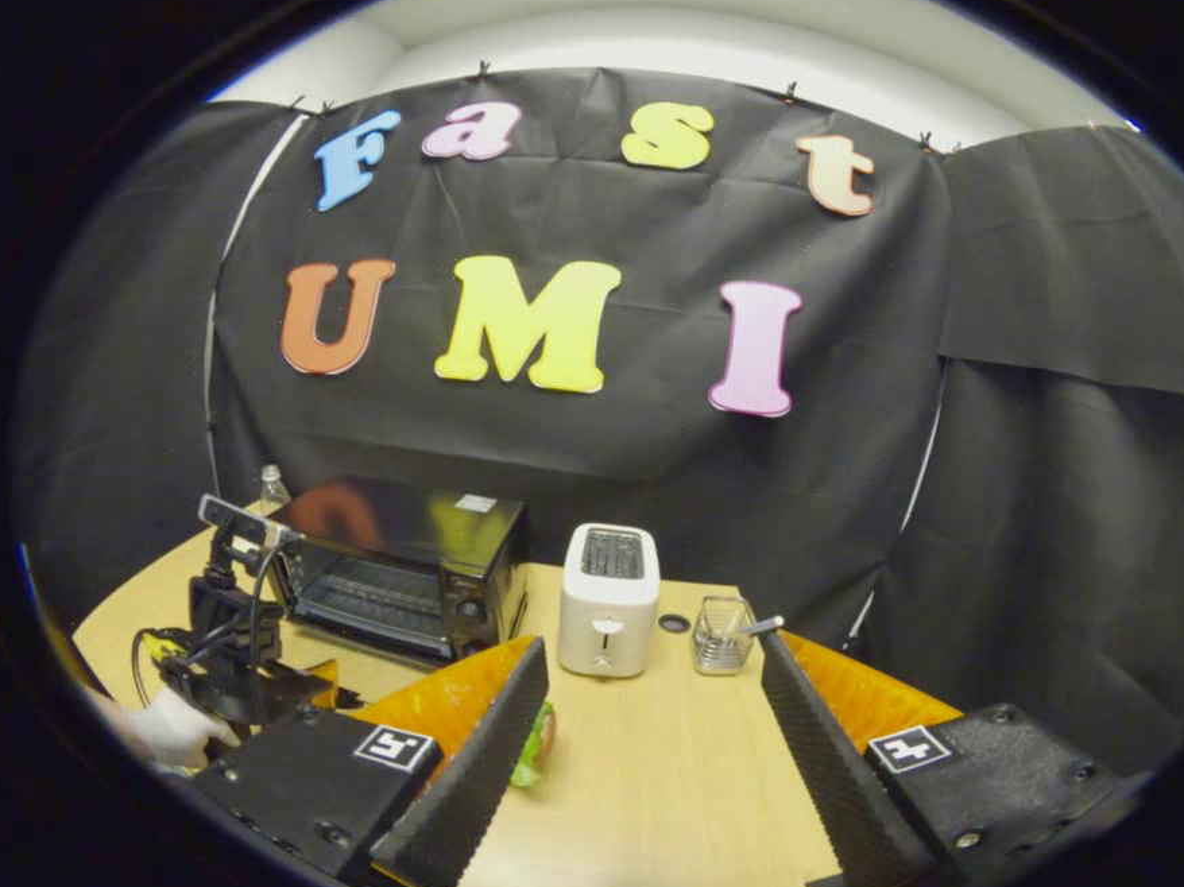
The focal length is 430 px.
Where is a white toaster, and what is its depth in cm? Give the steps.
Position in the image: (611, 584)
Edge pixels: (561, 596), (657, 604)
Apparent span = √((657 - 561)² + (604 - 596)²) = 96 px
Physical span ≈ 11.3 cm
Distance = focal length × physical span / apparent span = 430 × 11.3 / 96 = 50.6 cm
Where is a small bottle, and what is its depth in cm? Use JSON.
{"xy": [275, 496], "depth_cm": 48.5}
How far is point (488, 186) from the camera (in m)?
0.69
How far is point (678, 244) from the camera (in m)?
0.75
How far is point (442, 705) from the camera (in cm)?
8.7
